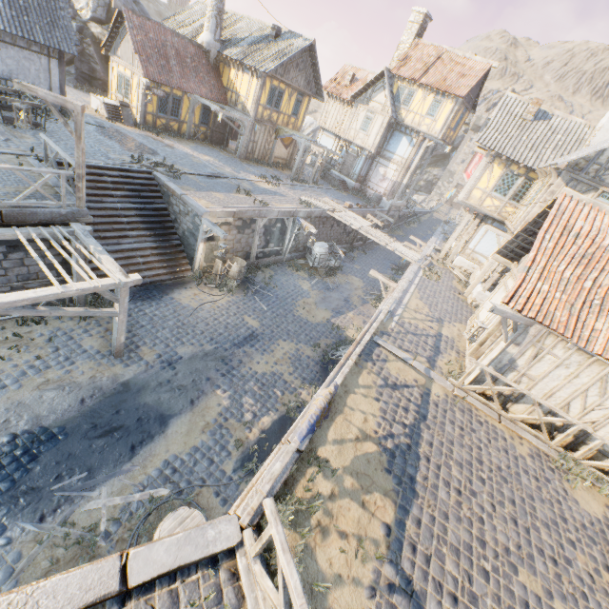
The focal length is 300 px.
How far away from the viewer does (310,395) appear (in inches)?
452

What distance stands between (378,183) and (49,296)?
28.5 metres

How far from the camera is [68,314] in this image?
7.64 m

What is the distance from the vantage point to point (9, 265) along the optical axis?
905 centimetres

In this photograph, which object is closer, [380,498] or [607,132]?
[380,498]

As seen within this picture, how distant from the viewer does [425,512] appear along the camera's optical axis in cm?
577

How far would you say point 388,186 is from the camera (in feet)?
95.2

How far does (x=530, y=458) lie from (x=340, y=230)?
1918 cm

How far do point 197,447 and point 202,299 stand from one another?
6.90 meters

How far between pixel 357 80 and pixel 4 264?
32.9 m

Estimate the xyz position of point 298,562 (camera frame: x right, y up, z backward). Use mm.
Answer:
(-89, -3728, -4395)

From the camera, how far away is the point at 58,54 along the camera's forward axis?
15242mm

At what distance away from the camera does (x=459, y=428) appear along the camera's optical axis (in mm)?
8023

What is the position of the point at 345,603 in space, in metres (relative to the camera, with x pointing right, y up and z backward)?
(0.57, -4.15, -4.22)

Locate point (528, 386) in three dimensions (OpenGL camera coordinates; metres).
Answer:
(6.43, -2.36, -8.74)

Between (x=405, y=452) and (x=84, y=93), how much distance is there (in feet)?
98.7

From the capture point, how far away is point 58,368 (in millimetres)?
8742

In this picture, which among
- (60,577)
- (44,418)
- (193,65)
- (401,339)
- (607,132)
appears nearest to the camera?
(60,577)

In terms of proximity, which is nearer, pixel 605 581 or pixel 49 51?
pixel 605 581

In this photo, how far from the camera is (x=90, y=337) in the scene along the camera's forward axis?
9969 mm

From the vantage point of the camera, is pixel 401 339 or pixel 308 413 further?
pixel 401 339

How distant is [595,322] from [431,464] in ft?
18.9

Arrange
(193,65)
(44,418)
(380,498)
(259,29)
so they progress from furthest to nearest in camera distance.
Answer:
(259,29)
(193,65)
(44,418)
(380,498)
